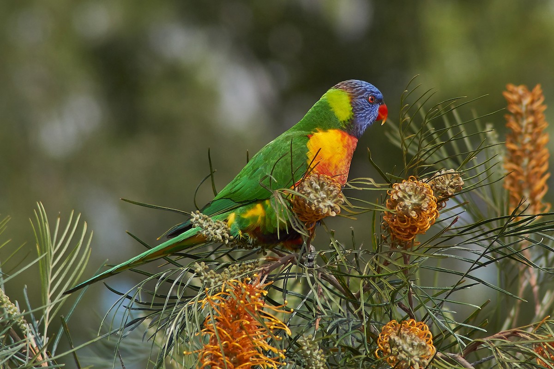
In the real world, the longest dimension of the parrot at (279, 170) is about 28.0cm.
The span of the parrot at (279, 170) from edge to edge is 7.8cm.
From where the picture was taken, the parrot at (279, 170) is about 53.8cm away.
